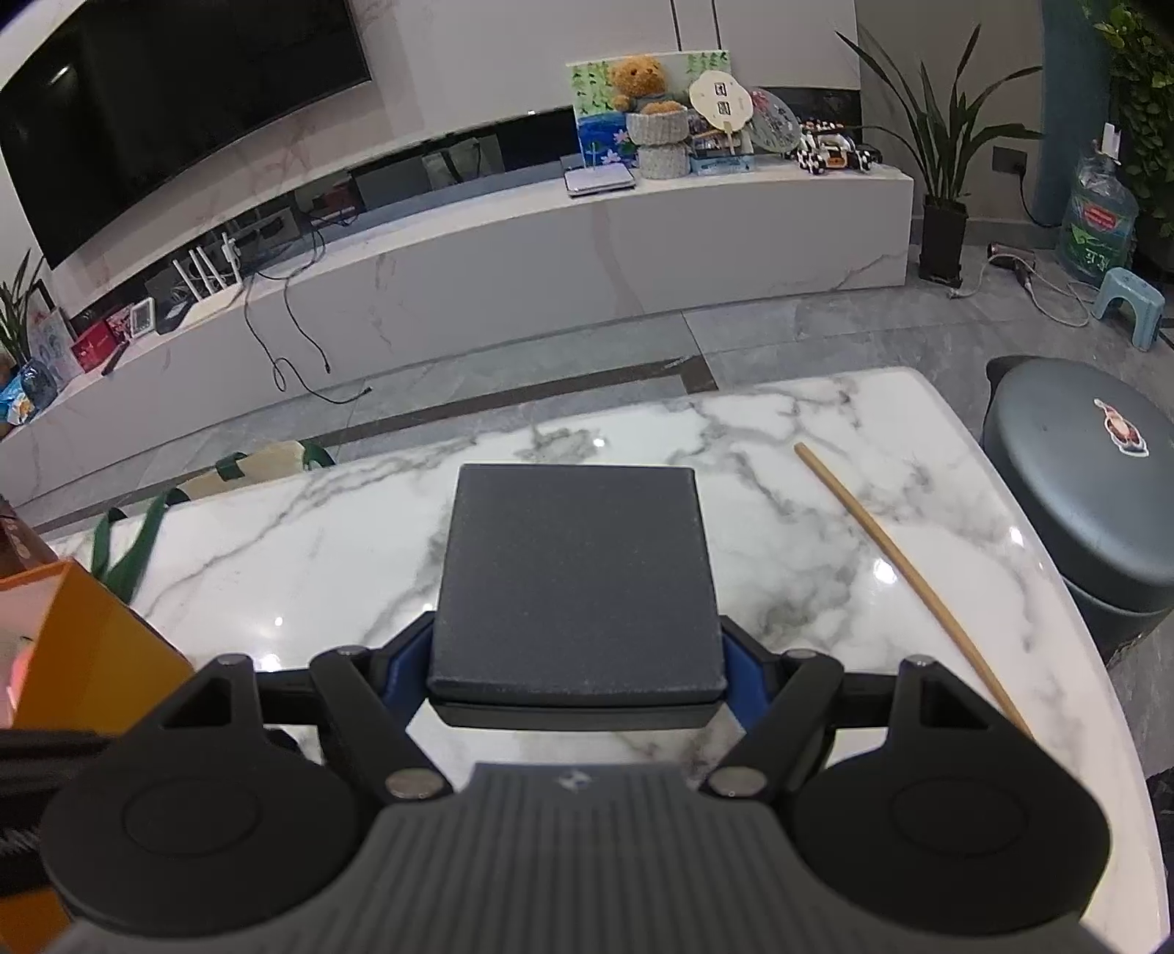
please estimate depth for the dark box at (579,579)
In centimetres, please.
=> 12.6
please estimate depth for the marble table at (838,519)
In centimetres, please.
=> 27.9
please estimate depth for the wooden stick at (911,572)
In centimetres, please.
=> 24.2
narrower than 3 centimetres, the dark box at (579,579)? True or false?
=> False
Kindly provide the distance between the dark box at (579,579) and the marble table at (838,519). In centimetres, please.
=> 20.9
